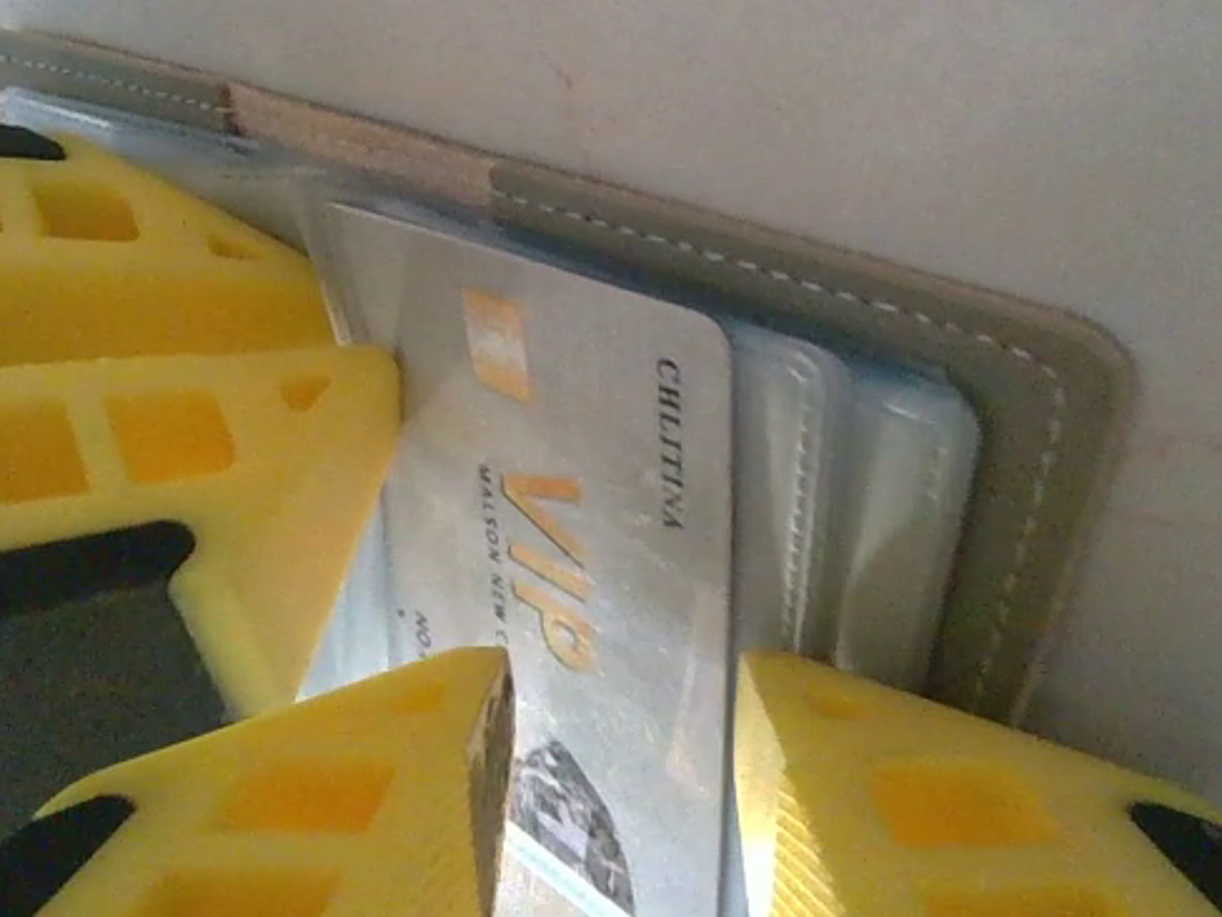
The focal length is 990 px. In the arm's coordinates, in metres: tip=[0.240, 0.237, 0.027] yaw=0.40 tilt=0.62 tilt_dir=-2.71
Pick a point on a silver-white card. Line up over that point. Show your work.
Silver-white card: pixel (592, 492)
Spot straight below the gripper: (682, 631)
Error right in the image: about -0.012 m
Error up in the image: about 0.013 m
Image right, in the arm's axes = (cos(yaw), sin(yaw)) = (cos(0.40), sin(0.40)) = (0.921, 0.389)
Image up, in the arm's axes = (-sin(yaw), cos(yaw)) = (-0.389, 0.921)
Move = error right * image right + error up * image up = -0.012 * (0.921, 0.389) + 0.013 * (-0.389, 0.921) = (-0.016, 0.007) m
New position = tip + move = (0.240, 0.237) + (-0.016, 0.007) = (0.224, 0.244) m
Distance to move = sqrt((-0.016)^2 + 0.007^2) = 0.017 m
Lined up to begin with (within 0.02 m)? 0.017 < 0.02, so yes
